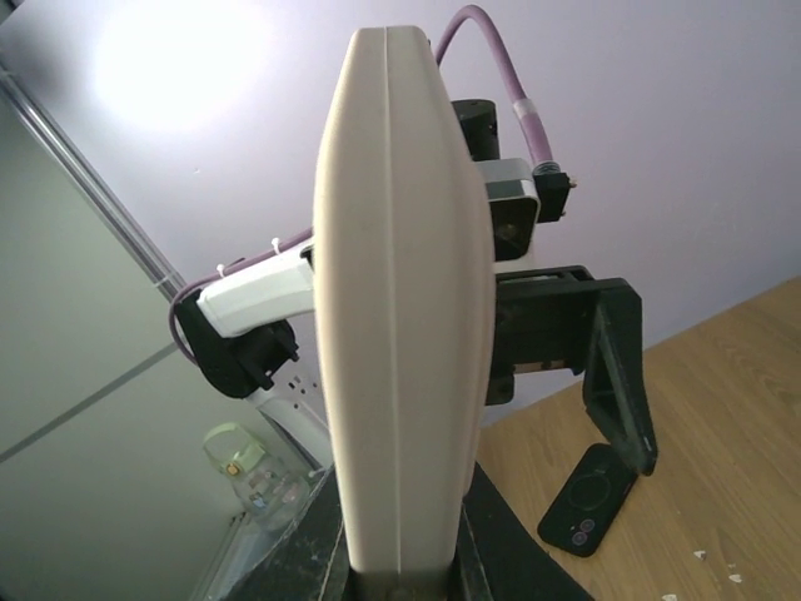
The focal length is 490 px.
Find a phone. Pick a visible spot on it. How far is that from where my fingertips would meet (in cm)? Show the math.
Where the fingertips would meet: at (405, 470), depth ≈ 9.6 cm
Phone: at (577, 520), depth ≈ 55.7 cm
Ahead = object depth - fingertip depth = 55.7 - 9.6 = 46.1 cm
Right of the fingertips ≈ 20.0 cm
Down from the fingertips ≈ 21.7 cm
Straight-line distance = √(ahead² + right² + down²) = √(46.1² + 20.0² + 21.7²) = 54.7 cm
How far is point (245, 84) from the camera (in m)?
0.719
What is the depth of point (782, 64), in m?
0.661
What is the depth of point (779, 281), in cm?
76.7
